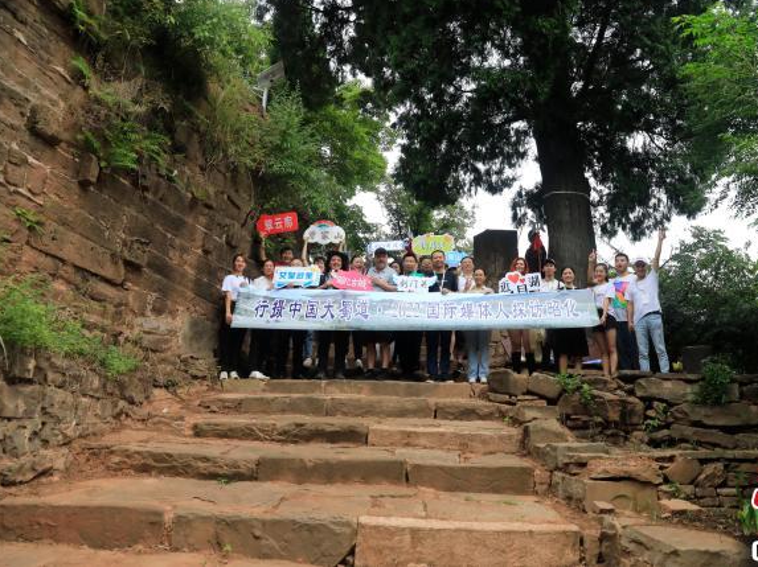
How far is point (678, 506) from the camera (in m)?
3.72
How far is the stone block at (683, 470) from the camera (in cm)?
435.5
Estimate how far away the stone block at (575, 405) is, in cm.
552.9
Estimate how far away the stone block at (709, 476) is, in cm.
457.0
